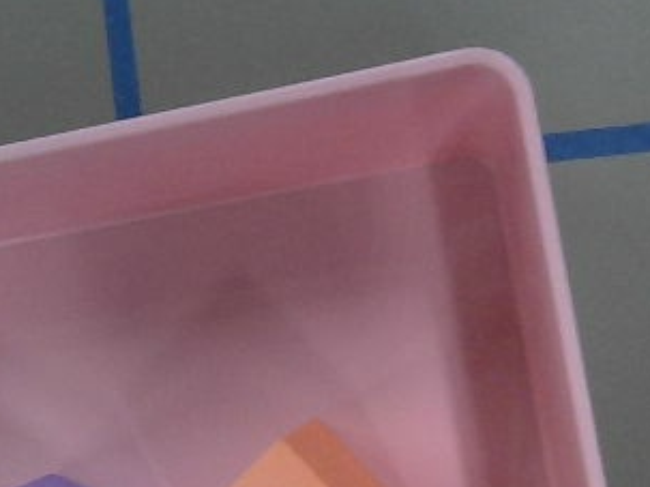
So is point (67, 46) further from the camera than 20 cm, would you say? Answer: yes
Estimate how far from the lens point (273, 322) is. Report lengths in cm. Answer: 35.6 cm from the camera.
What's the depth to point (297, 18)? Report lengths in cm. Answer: The camera is 36.3 cm from point (297, 18).
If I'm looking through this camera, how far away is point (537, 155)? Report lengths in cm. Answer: Depth: 24.4 cm.
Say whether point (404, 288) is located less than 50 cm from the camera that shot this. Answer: yes
